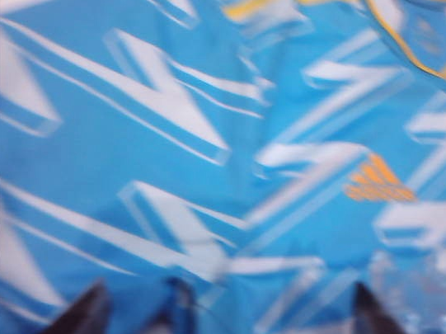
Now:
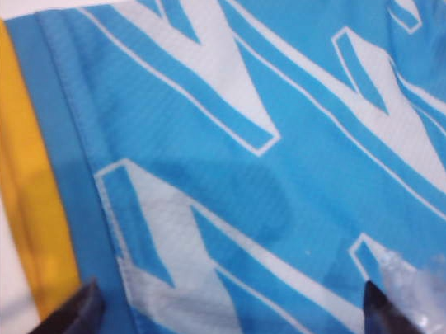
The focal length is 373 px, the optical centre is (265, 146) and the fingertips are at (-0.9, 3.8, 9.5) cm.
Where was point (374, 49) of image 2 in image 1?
[145, 45]
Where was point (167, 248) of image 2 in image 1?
out of view
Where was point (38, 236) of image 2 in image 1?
out of view
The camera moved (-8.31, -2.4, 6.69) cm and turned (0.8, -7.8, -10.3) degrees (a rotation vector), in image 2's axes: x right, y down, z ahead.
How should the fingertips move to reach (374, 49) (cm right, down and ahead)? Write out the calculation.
In image 1: (145, 45)
Lens distortion: small
Without the rotation = (145, 45) rotated by (-0.8, 7.8, 10.3) degrees = (218, 39)
Shift in x = 218 - 374 = -156 px
Pixels from centre = 218 - 265 = -47 px
Depth = (focal length * move right - pixels from centre * move ahead) / shift = (373 * (-8.31) - (-47) * 6.69) / (-156) = (-3099.63 - (-314.43)) / (-156) = -2785.2 / (-156) = 17.9 cm
Right of the camera = (x - centre x) * depth / focal length = (374 - 265) * 17.9 / 373 = 5.2 cm
Down from the camera = (y - centre y) * depth / focal length = (49 - 146) * 17.9 / 373 = -4.7 cm
Offset = (right, down, depth) - fingertips = (5.2, -4.7, 17.9) - (-0.9, 3.8, 9.5) = (6.1, -8.5, 8.4) cm
Would closing now pinch that exact spot? no
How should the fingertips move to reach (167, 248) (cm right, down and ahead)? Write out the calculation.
In image 1: out of view, so can't triangulate
Depth: about 12.0 cm
Right of the camera = (x - centre x) * depth / focal length = (167 - 265) * 12.0 / 373 = -3.2 cm
Down from the camera = (y - centre y) * depth / focal length = (248 - 146) * 12.0 / 373 = 3.3 cm
Offset = (right, down, depth) - fingertips = (-3.2, 3.3, 12.0) - (-0.9, 3.8, 9.5) = (-2.3, -0.5, 2.5) cm
Would closing now pinch that exact spot? no
